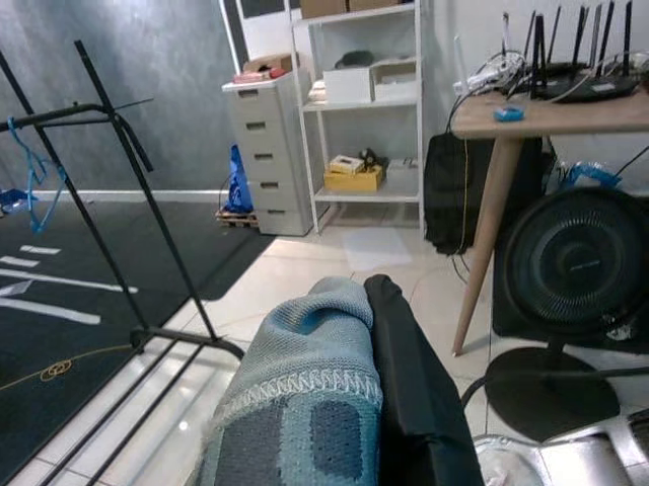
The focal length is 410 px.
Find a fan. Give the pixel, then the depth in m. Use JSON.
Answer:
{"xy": [578, 272], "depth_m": 0.919}

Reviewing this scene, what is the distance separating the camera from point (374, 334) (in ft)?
0.27

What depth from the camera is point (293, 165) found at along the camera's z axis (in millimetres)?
1828

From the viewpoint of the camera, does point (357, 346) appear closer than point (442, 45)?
Yes

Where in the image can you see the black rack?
(158, 214)

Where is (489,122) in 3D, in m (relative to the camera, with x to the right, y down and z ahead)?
(0.407, -0.303, 1.031)

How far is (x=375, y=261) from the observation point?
1718 mm

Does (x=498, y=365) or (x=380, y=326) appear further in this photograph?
(x=498, y=365)

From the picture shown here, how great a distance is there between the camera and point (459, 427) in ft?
0.23

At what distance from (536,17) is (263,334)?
129.5 centimetres

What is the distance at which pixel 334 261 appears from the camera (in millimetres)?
1753

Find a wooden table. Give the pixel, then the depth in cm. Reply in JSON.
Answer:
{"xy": [548, 110], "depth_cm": 102.7}

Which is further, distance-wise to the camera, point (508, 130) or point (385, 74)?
point (385, 74)

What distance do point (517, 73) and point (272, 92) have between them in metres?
0.92

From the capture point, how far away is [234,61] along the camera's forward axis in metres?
1.96

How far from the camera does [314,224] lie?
1.93 meters

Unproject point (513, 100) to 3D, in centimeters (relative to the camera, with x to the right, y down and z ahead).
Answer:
(51.4, -39.2, 113.0)

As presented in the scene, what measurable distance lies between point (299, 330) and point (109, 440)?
4.274 ft

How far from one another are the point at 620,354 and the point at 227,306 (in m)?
1.29

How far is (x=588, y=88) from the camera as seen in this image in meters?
1.05
